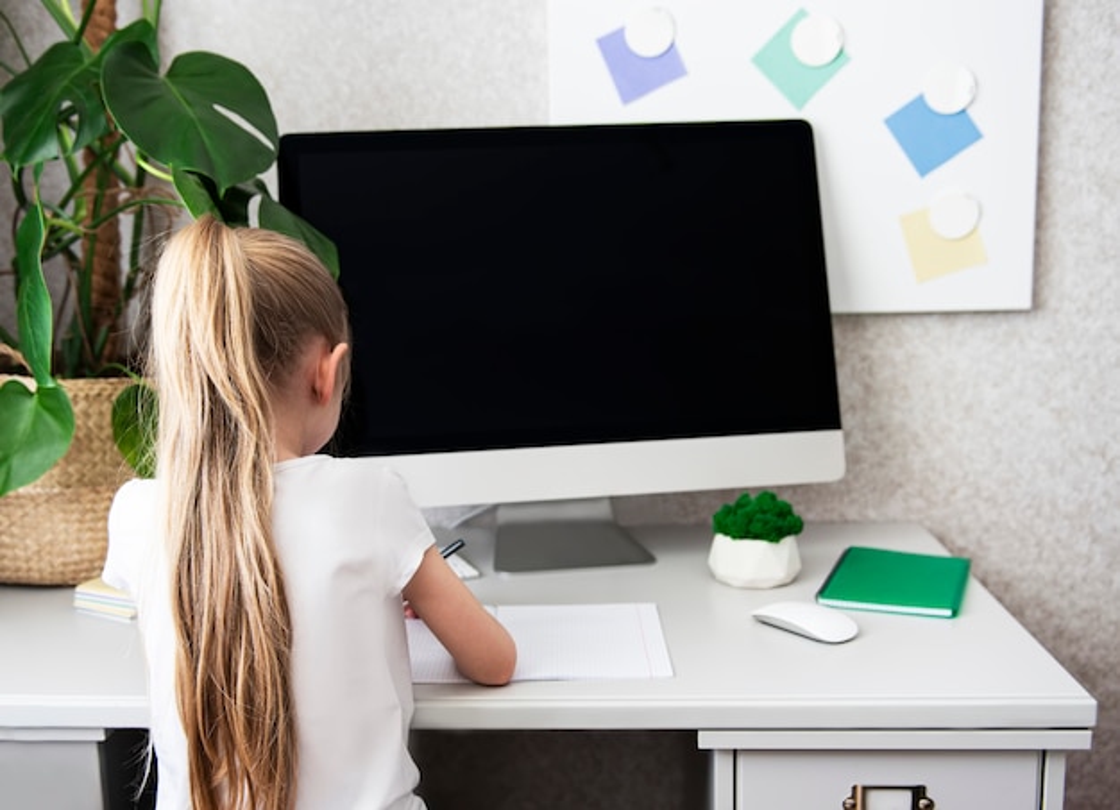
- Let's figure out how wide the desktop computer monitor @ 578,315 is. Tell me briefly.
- The desktop computer monitor @ 578,315 is approximately 2.1ft in width.
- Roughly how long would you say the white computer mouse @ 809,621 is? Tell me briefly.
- The physical length of the white computer mouse @ 809,621 comes to roughly 0.4ft.
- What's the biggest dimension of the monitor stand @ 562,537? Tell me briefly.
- A ruler laid along the monitor stand @ 562,537 would read about 0.6ft.
